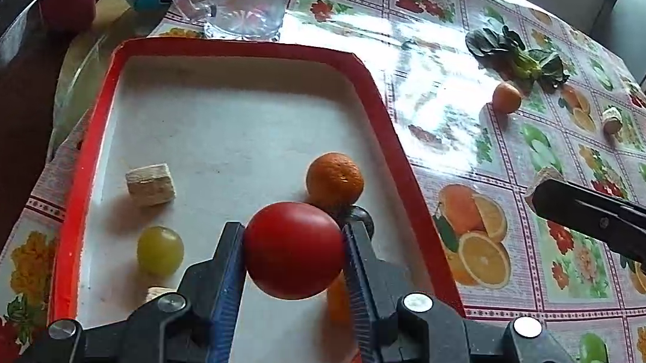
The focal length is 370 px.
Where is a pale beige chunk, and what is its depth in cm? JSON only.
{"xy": [150, 184], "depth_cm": 20.0}
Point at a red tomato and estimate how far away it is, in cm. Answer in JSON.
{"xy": [294, 250], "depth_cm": 10.3}
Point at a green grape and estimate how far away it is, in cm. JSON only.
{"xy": [159, 250], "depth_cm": 17.5}
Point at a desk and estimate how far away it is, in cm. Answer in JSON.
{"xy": [431, 31], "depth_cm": 44.6}
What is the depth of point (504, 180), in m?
0.294
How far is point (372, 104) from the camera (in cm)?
29.2
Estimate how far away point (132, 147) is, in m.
0.240
